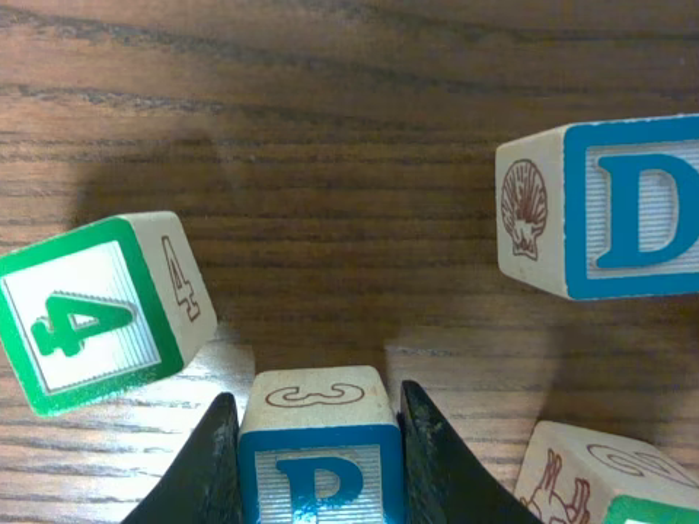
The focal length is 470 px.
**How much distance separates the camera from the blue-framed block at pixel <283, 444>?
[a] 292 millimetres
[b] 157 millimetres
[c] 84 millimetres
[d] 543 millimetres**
c

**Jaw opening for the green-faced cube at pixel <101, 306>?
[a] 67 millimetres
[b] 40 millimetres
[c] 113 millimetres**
b

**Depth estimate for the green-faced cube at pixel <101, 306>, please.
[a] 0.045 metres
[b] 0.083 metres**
b

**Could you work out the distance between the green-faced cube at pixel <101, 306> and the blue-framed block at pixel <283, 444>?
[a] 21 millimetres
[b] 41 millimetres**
b

